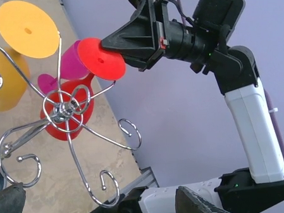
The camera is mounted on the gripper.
**Would moving the gripper 300 millimetres in its pointing direction leave it still before the rack seen at (64, 111)?
1. Yes
2. No**
2

**Is the rack seen at (64, 111) to the gripper's left or to its right?
1. left
2. right**
1

